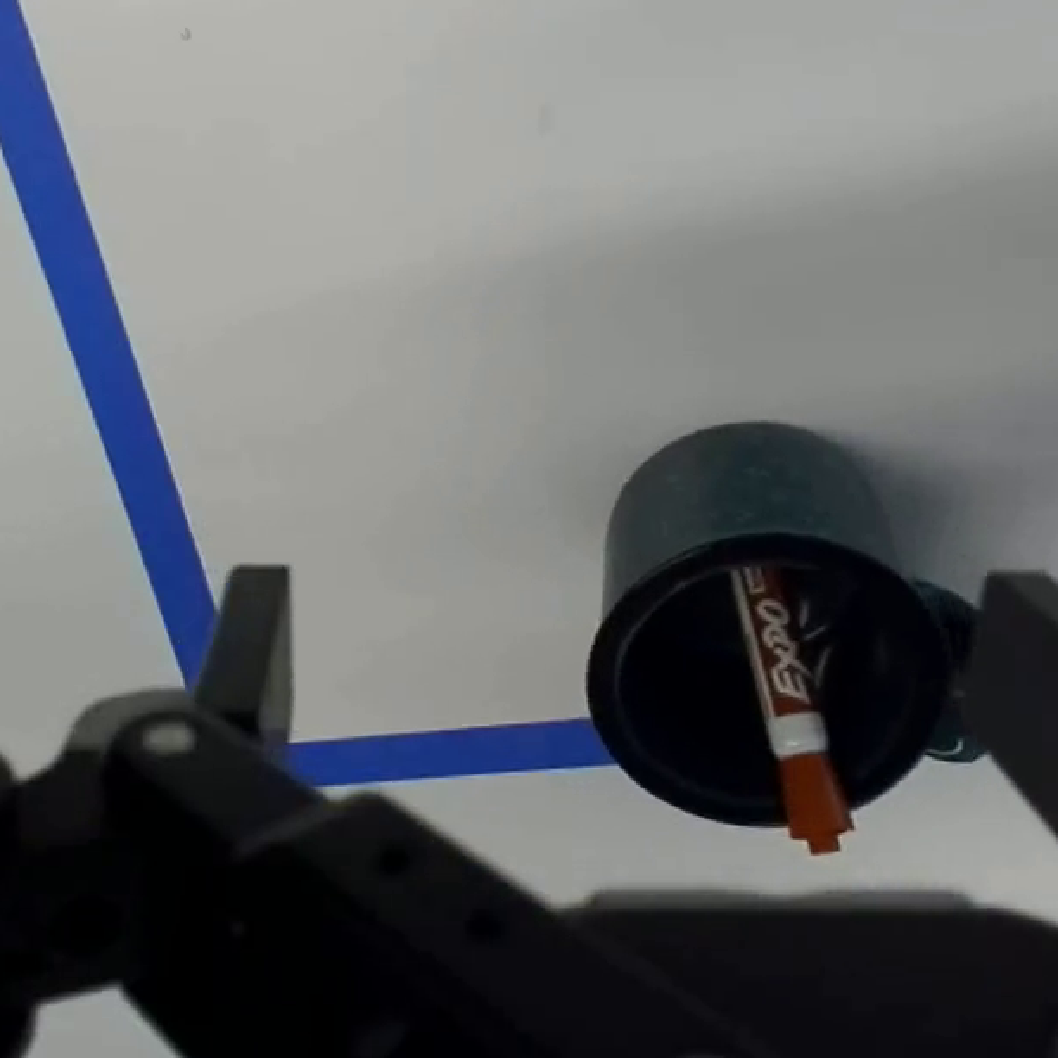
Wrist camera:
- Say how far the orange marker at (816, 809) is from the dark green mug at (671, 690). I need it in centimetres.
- 6.7 centimeters
